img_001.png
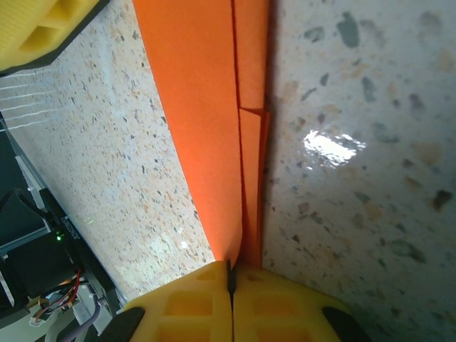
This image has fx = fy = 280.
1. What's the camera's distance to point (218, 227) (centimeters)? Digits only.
8.4
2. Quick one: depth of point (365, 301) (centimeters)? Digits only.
6.0
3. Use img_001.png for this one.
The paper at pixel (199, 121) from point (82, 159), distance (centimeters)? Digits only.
15.0
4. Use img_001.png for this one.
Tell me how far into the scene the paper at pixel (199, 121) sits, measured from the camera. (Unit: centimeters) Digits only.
7.3
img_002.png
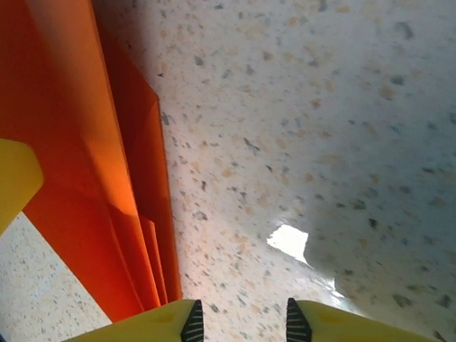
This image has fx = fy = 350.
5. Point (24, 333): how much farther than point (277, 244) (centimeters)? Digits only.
18.3
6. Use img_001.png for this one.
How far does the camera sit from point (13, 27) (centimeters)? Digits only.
6.6
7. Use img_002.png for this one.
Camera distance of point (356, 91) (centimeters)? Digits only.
8.7
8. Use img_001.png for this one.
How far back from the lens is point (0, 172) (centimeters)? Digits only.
54.1
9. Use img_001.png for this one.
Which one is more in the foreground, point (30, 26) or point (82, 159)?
point (30, 26)
